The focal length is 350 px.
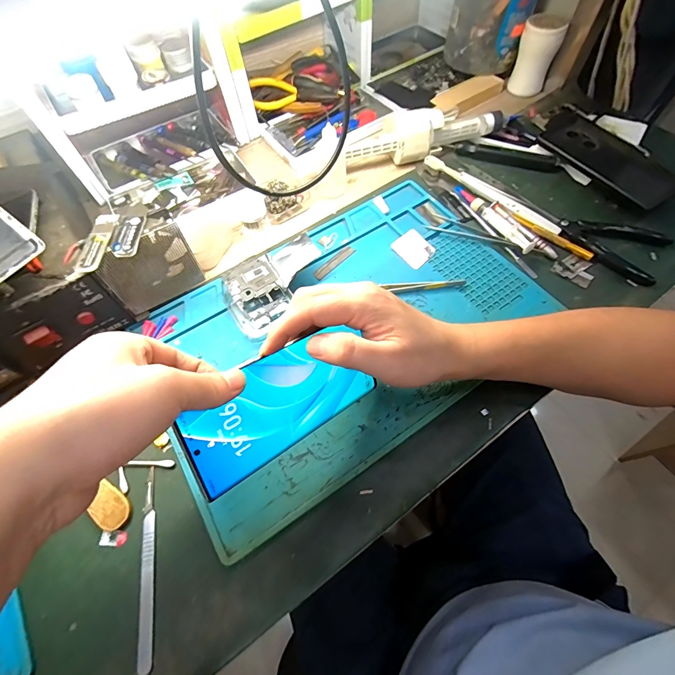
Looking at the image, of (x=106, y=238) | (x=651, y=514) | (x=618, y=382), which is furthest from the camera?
(x=651, y=514)

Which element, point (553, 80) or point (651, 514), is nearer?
point (553, 80)

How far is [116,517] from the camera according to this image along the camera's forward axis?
0.274 meters

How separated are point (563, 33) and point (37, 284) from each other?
2.263 feet

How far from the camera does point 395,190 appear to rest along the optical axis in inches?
17.21

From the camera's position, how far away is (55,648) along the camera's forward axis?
239 millimetres

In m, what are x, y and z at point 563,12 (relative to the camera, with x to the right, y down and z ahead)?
(0.320, -0.462, 0.496)

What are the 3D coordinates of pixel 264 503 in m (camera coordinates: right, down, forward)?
(-0.058, 0.131, 0.276)

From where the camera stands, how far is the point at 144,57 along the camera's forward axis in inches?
16.40

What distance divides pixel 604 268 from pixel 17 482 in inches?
18.71

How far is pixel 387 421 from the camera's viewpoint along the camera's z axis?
0.995ft

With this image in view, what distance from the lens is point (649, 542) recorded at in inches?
34.67

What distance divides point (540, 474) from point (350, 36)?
2.324 feet

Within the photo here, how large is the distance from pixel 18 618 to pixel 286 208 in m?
0.436

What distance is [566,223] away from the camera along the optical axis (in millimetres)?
393

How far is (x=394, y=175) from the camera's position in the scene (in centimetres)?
46.4

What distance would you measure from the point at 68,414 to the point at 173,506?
0.601ft

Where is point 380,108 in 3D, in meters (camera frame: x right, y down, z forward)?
(0.066, -0.348, 0.530)

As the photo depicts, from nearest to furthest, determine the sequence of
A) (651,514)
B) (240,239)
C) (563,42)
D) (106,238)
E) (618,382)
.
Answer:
(618,382) → (106,238) → (240,239) → (563,42) → (651,514)

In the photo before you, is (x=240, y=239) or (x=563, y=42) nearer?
(x=240, y=239)

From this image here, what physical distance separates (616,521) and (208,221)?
119.1cm

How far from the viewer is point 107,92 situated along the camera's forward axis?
15.56 inches

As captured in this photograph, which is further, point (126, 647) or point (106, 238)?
point (106, 238)
